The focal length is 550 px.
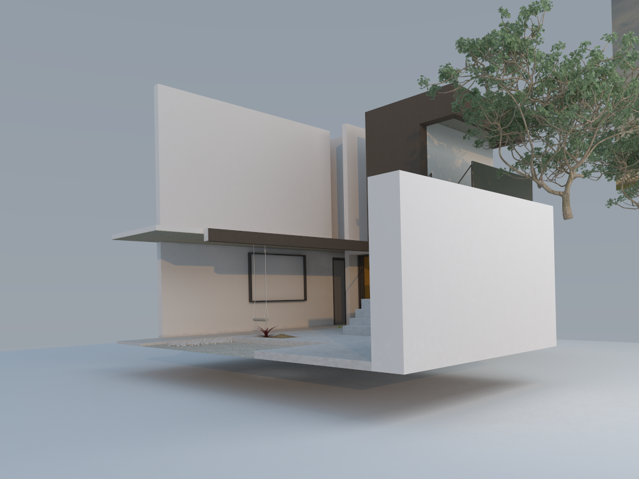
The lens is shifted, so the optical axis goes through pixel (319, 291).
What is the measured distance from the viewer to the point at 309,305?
51.6 ft

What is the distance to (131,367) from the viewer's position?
1277cm

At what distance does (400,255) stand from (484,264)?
1882mm

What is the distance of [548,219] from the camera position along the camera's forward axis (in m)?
9.15

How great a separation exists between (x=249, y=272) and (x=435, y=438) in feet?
29.8

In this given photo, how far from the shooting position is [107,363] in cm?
1363

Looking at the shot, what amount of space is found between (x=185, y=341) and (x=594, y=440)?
7.94 m

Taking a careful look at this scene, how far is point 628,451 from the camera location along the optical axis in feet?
17.4

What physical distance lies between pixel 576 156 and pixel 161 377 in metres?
9.70

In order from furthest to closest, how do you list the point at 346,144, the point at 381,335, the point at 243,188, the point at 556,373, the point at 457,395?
the point at 346,144, the point at 243,188, the point at 556,373, the point at 457,395, the point at 381,335

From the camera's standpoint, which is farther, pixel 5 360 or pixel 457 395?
pixel 5 360

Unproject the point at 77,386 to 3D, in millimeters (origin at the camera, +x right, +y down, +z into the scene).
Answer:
(-4454, 1743, 10122)

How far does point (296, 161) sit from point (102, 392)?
8.70m

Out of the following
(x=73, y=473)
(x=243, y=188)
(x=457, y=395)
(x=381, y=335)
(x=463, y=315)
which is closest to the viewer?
(x=73, y=473)

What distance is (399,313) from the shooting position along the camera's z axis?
637cm

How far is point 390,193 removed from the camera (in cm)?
645

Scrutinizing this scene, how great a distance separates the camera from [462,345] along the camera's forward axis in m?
7.21

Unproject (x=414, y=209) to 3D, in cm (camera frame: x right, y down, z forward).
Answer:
(112, -97, 653)

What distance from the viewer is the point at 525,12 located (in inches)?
356

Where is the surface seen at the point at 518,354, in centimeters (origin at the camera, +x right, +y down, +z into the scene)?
(497, 158, 1379)

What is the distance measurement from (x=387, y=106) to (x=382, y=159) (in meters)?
1.34

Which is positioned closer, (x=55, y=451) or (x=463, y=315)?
(x=55, y=451)

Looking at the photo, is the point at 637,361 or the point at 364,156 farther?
the point at 364,156
